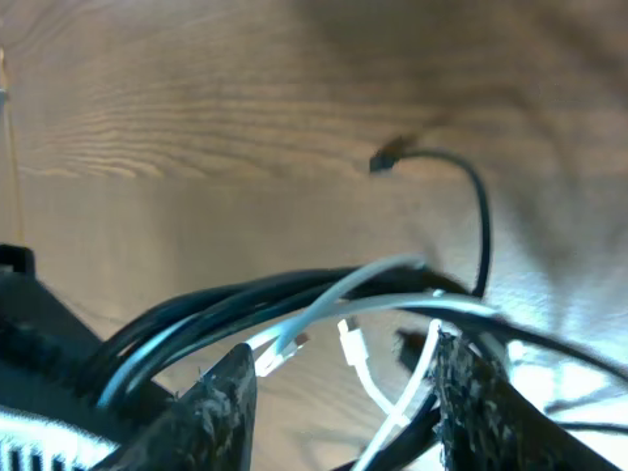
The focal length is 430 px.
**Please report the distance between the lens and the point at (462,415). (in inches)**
3.0 inches

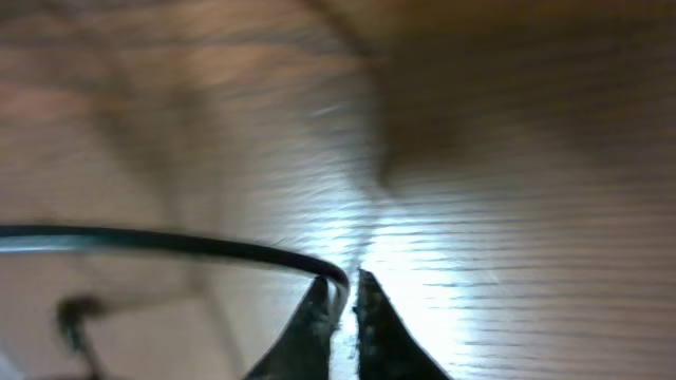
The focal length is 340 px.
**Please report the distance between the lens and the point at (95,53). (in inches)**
5.5 inches

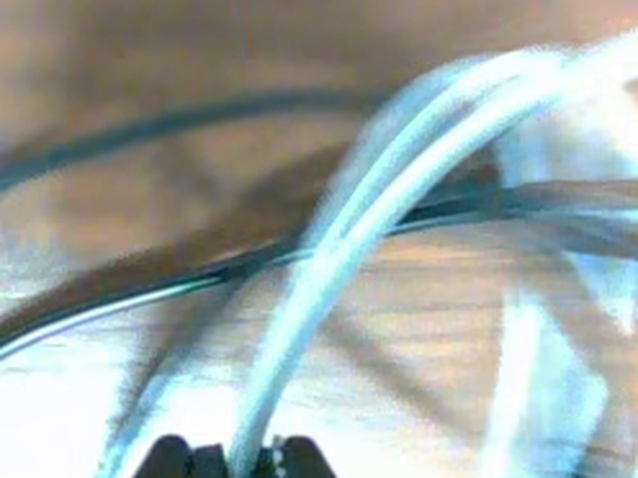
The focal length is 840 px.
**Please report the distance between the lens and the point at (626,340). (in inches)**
7.0 inches

